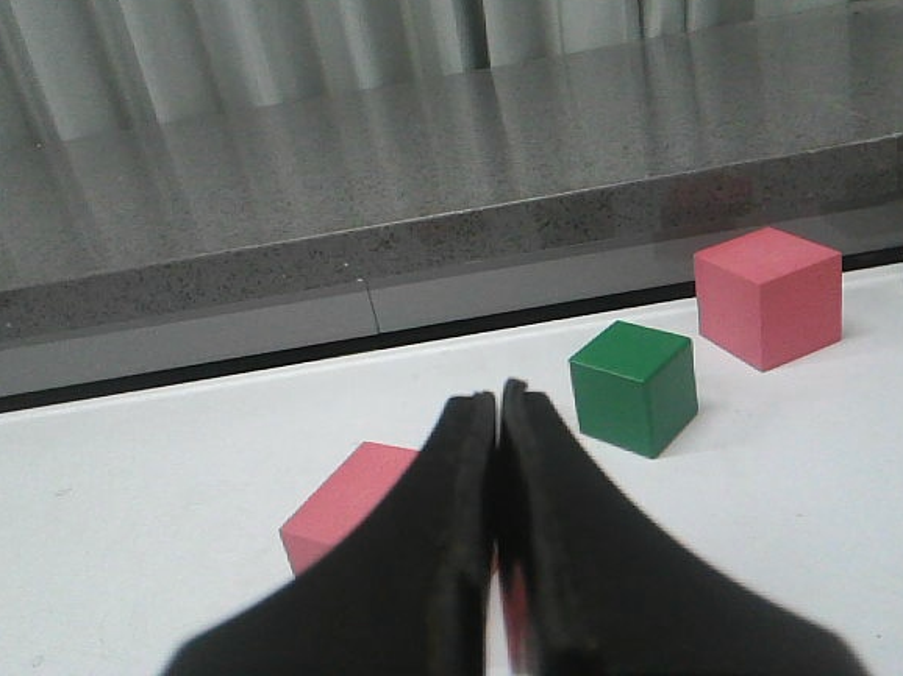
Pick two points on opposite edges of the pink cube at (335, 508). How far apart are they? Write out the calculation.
Real span ≈ 6.2 cm
Edge pixels: (288, 556), (397, 447)
Span in the image = sqrt((397 - 288)^2 + (556 - 447)^2) = 154 px
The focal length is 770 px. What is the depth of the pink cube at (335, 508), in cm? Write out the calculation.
Distance = focal length * real span / span in the image = 770 * 6.2 / 154 = 31.0 cm
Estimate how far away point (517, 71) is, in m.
0.999
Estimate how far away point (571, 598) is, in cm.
6.1
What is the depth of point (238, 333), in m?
0.554
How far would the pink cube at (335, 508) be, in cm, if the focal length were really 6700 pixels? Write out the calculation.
Distance = focal length * real span / span in the image = 6700 * 6.2 / 154 = 269.7 cm
